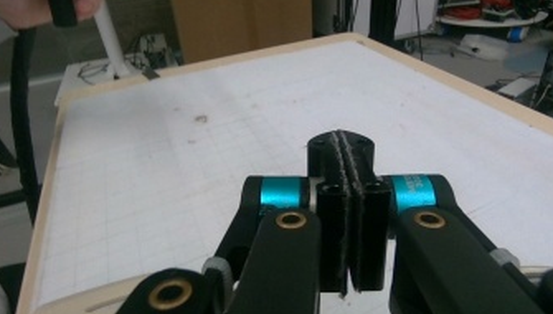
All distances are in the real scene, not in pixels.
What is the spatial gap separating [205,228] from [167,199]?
0.06 m

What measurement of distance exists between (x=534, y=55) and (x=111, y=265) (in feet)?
8.89

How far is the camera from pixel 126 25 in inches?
95.02

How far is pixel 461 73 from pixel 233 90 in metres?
1.95

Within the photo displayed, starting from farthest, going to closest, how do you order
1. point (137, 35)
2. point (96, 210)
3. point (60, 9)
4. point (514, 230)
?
point (137, 35), point (60, 9), point (96, 210), point (514, 230)

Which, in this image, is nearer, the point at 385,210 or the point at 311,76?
the point at 385,210

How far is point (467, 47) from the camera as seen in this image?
7.737 feet

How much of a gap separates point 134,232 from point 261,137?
17.3 centimetres

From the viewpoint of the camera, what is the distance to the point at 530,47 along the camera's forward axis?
231.2cm

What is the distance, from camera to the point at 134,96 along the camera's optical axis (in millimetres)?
560

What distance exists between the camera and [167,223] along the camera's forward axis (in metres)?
0.32

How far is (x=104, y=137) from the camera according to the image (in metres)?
0.46

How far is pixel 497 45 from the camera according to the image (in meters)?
2.33

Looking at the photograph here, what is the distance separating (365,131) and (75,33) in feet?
9.14

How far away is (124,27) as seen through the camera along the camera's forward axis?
2418 mm

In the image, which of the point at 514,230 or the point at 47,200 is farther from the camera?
the point at 47,200

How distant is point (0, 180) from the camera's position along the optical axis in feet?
5.26

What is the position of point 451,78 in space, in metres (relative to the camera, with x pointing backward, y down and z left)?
(-0.520, -0.118, -0.263)

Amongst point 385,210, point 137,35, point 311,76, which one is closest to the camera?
point 385,210

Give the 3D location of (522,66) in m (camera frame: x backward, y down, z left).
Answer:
(-2.061, -0.547, -1.496)

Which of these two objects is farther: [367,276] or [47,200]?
[47,200]

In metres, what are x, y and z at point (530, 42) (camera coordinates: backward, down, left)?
(-2.386, -0.811, -1.796)

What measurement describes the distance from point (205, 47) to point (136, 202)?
172.7 centimetres
